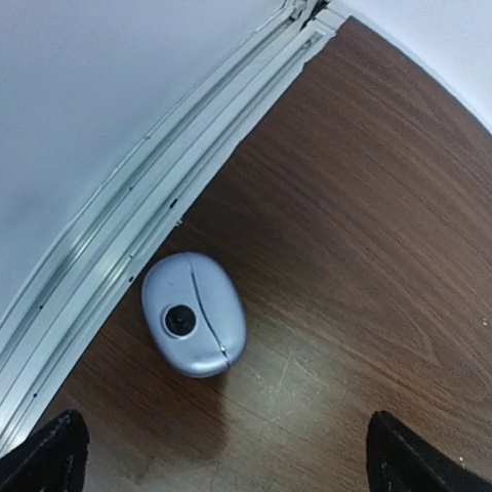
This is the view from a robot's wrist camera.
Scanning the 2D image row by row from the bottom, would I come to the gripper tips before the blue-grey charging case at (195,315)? yep
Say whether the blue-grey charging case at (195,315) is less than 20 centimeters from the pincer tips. yep
